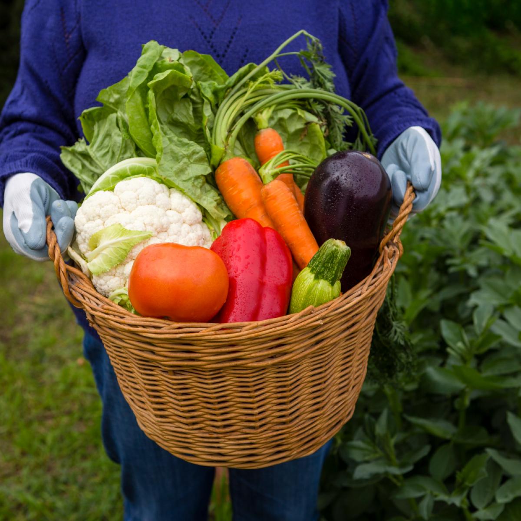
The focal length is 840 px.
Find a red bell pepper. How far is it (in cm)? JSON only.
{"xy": [254, 272], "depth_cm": 86.5}
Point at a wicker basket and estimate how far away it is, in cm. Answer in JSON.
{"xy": [242, 369], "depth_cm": 80.0}
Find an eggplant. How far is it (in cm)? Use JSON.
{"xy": [349, 208], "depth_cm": 89.0}
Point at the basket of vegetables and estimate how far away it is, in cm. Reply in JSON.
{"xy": [232, 252], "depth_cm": 87.2}
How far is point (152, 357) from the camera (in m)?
0.800
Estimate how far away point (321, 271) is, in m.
0.840
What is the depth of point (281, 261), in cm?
88.7
